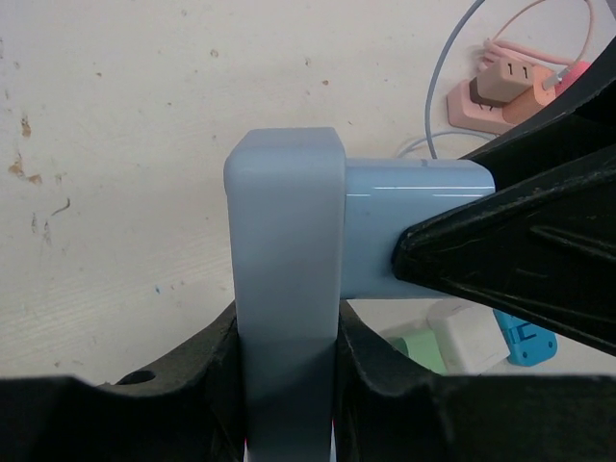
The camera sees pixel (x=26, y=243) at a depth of 25.9 centimetres.
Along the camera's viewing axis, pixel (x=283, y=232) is 8.5 centimetres out.
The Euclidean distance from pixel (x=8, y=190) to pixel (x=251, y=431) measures 27.0 centimetres.
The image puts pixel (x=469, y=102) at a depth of 39.2 centimetres.
